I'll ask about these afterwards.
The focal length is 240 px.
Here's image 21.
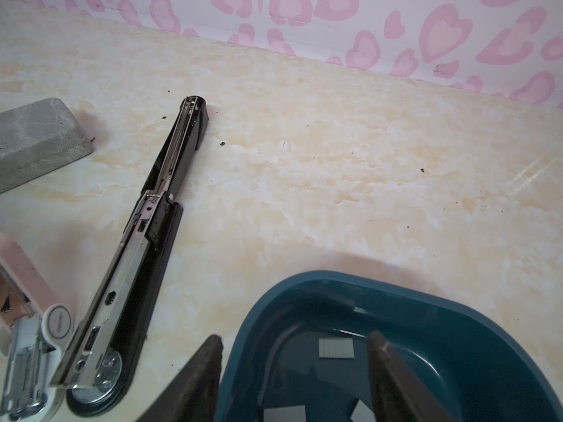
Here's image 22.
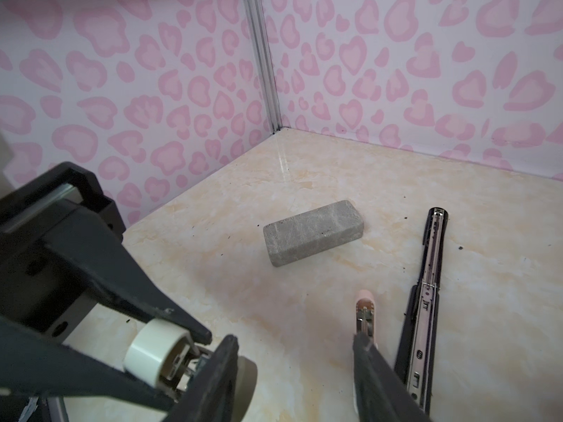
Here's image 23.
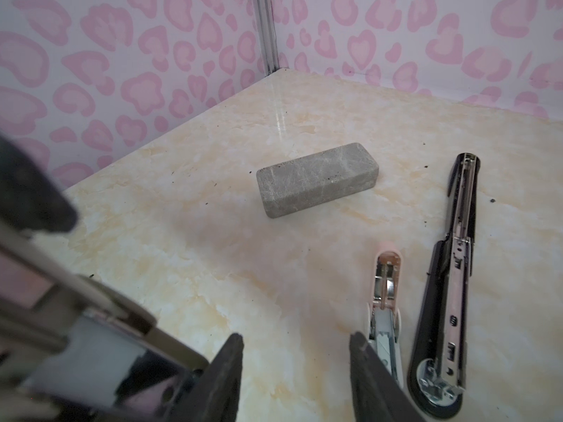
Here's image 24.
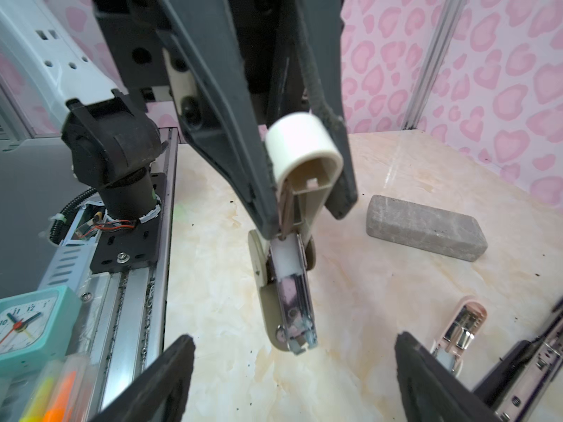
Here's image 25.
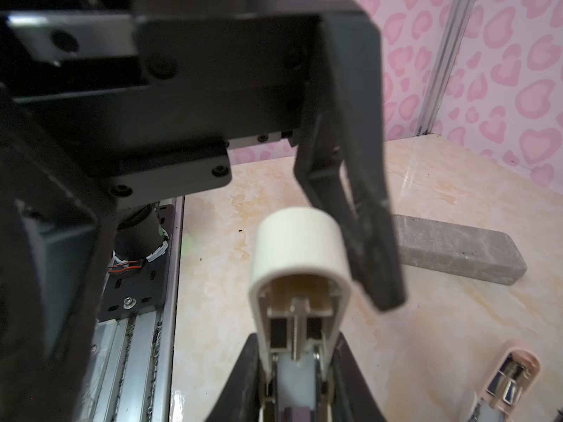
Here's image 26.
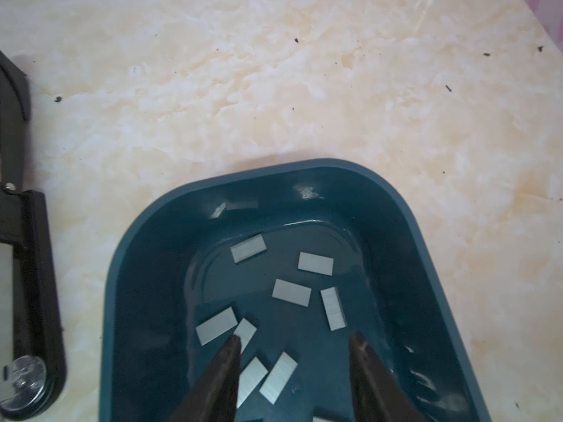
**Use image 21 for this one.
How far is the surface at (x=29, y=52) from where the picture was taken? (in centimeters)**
Close to 38.6 centimetres.

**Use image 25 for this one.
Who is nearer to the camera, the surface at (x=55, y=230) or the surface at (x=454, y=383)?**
That's the surface at (x=55, y=230).

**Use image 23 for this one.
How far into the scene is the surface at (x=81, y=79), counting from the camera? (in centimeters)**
That's 47.0 centimetres.

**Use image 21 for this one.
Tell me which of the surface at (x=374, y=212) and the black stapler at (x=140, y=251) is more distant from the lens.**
The surface at (x=374, y=212) is more distant.

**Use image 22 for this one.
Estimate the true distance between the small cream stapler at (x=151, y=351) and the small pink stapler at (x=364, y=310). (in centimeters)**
That's roughly 20.7 centimetres.

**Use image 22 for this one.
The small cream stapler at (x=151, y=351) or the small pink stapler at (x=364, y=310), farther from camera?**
My answer is the small pink stapler.

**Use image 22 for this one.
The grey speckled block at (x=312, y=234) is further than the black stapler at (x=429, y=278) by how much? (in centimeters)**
Roughly 8.4 centimetres.

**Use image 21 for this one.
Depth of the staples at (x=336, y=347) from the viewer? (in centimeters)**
17.5 centimetres from the camera.

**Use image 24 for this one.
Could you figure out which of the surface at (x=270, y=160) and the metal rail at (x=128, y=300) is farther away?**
The metal rail at (x=128, y=300) is the farther one.

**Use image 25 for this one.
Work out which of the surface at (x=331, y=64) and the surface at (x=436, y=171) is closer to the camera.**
The surface at (x=331, y=64) is closer to the camera.

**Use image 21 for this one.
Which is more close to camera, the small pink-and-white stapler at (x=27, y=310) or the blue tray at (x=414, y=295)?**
The blue tray, I think.

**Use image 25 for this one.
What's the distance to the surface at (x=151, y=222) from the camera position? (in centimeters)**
Depth: 33.2 centimetres.

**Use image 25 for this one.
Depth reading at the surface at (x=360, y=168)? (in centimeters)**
The surface at (x=360, y=168) sits about 6.4 centimetres away.

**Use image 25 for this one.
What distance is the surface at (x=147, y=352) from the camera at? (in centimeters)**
Estimated at 25.7 centimetres.

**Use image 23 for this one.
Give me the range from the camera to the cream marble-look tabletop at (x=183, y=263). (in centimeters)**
Depth: 29.7 centimetres.

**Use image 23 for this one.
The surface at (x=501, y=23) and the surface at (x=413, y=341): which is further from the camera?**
The surface at (x=501, y=23) is further.

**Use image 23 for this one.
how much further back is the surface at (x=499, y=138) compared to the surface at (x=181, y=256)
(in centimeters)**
My estimate is 5.2 centimetres.

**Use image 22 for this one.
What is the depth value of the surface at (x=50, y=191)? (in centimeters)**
The camera is 11.7 centimetres from the surface at (x=50, y=191).

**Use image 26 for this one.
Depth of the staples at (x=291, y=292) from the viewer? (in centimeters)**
Close to 17.4 centimetres.

